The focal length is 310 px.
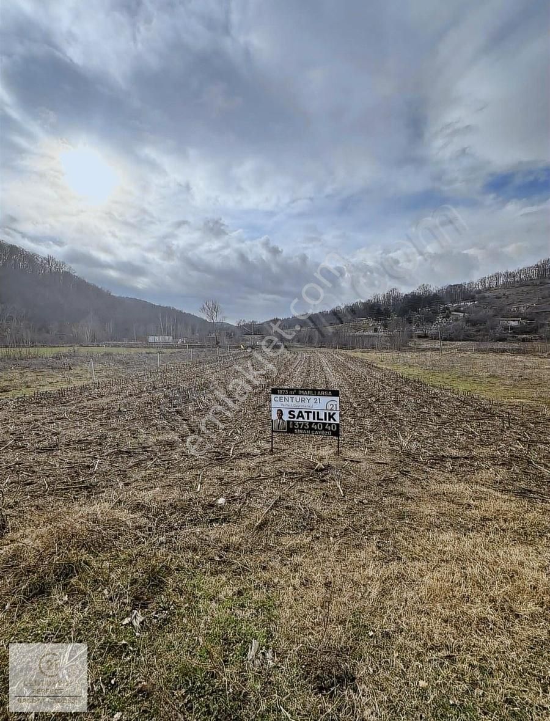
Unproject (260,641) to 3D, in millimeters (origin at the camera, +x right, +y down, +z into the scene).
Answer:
(-126, 2362, 2572)

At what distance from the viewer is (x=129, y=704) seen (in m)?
2.15

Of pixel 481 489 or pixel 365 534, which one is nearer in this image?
pixel 365 534

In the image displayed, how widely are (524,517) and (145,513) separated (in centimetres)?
552

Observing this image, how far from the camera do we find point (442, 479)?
223 inches

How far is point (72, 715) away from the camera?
213cm

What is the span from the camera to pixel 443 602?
2.92m

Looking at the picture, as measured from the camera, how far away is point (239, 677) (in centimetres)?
230

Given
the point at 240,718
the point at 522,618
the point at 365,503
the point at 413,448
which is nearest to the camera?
the point at 240,718

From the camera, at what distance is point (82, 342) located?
7931 cm

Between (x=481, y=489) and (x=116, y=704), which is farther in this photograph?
(x=481, y=489)

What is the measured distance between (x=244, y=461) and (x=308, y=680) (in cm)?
436

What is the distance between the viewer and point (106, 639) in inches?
102

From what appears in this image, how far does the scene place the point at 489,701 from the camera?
2.14 m

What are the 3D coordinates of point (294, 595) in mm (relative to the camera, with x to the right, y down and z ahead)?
(197, 2329, 3031)

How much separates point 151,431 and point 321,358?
94.1 ft

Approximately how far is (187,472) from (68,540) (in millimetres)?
2507

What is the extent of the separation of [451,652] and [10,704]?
10.9 ft

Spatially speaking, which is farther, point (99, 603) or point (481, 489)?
point (481, 489)

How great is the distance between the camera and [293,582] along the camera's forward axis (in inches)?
126

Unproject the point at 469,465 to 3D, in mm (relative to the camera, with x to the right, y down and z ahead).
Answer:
(4017, 2182, 6332)

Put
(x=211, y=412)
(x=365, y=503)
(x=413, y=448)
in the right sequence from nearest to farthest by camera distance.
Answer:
(x=365, y=503) < (x=413, y=448) < (x=211, y=412)

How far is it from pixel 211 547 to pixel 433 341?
255 feet
